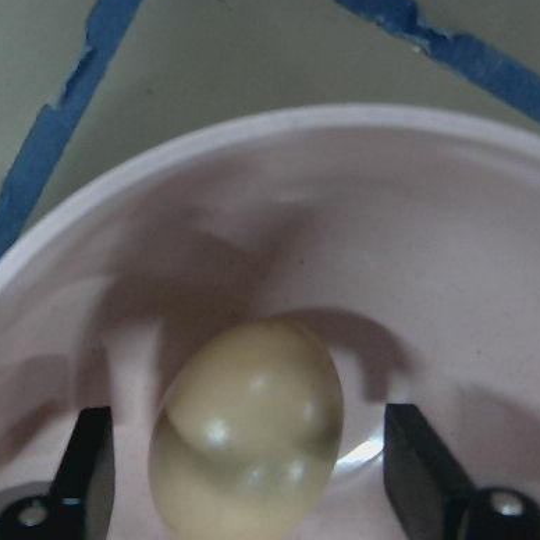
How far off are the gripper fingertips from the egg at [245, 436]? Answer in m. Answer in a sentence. The straight-line distance between the gripper tips and the egg at [245, 436] is 0.020 m.
